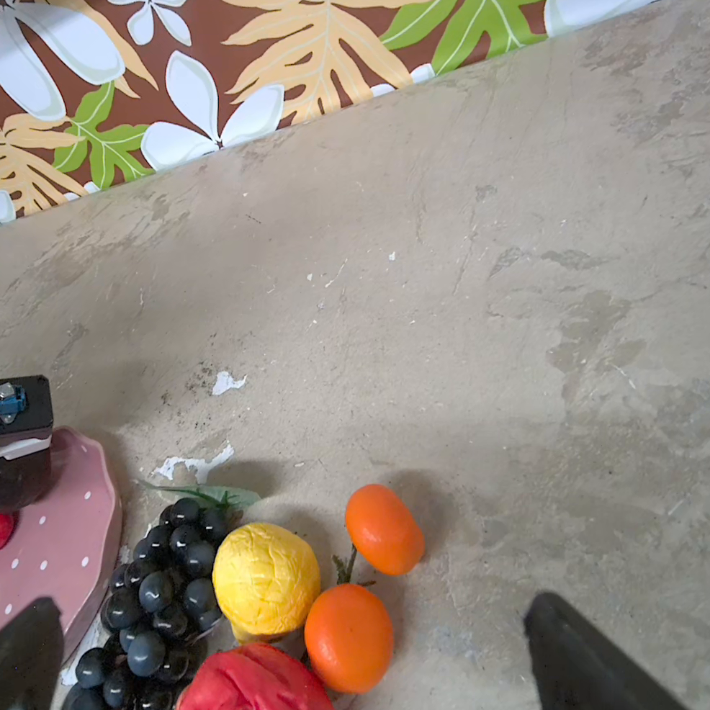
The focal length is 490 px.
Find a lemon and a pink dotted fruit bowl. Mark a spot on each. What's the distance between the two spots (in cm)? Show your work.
Lemon: pixel (264, 562), depth: about 24.5 cm
Pink dotted fruit bowl: pixel (57, 556), depth: about 35.4 cm
Offset across the image: about 16.1 cm
Depth offset = 35.4 - 24.5 = 10.9 cm
Straight-line distance = sqrt(offset across the image^2 + depth offset^2) = sqrt(16.1^2 + 10.9^2) = 19.4 cm
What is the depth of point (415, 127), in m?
0.47
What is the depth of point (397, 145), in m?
0.46
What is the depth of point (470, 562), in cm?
25.0
